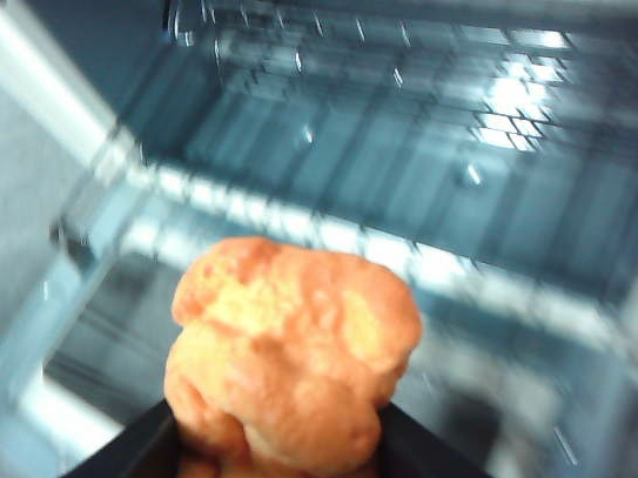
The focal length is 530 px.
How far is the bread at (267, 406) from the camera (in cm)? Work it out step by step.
Real size ≈ 4.1 cm
Edges: (164, 395), (379, 418)
Size in the image = √((379 − 164)² + (418 − 395)²) = 216 px
Distance from the camera = focal length × real size / size in the image = 530 × 4.1 / 216 = 10.1 cm
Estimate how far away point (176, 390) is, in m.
0.10
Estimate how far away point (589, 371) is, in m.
0.24
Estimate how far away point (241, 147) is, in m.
0.34
